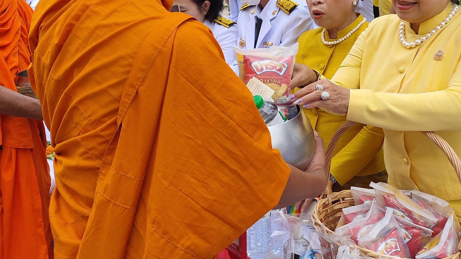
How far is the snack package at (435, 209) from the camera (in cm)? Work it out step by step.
Opposite edges: (412, 189), (437, 234)
Real span ≈ 14.4 cm
Span in the image = √((437 - 412)² + (234 - 189)²) = 51 px
Focal length ≈ 530 px
Distance from the camera = focal length · real span / span in the image = 530 · 14.4 / 51 = 149.6 cm
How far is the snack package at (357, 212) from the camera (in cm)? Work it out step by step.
Opposite edges: (341, 217), (371, 205)
Real span ≈ 9.5 cm
Span in the image = √((371 - 341)² + (217 - 205)²) = 32 px
Distance from the camera = focal length · real span / span in the image = 530 · 9.5 / 32 = 157.3 cm
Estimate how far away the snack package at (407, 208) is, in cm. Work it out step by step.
Opposite edges: (370, 186), (437, 221)
Real span ≈ 21.4 cm
Span in the image = √((437 - 370)² + (221 - 186)²) = 76 px
Distance from the camera = focal length · real span / span in the image = 530 · 21.4 / 76 = 149.2 cm
